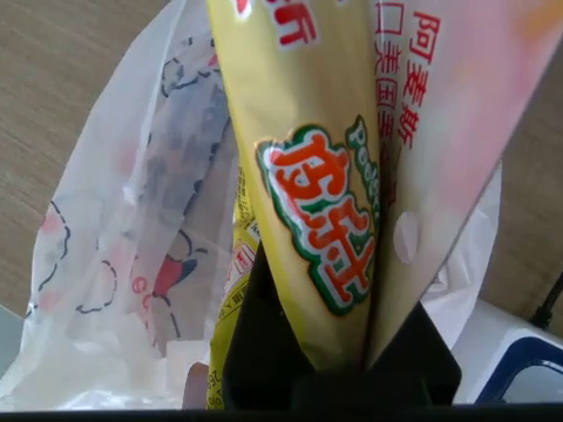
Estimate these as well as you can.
Work out how far pixel 51,40 is from the camera's viewpoint. Answer in inches. A rough figure will do. Tell me briefly. 9 inches, roughly.
Please report the distance between the lens and the bag at 127,235. Answer in inches. A rough figure will do. Answer in a sentence. It's about 9 inches away.
Need depth of pixel 79,72 from the camera. Answer in inches. A rough figure will do. Answer in a sentence. The depth is 9 inches.
Compute the norm of the vector from pixel 83,273 to pixel 143,201. Answer in inches. A rough figure will do. Tell me briefly. 2 inches
What depth does the camera see pixel 59,251 at? Answer in inches. A rough figure will do. Tell me briefly. 8 inches from the camera.
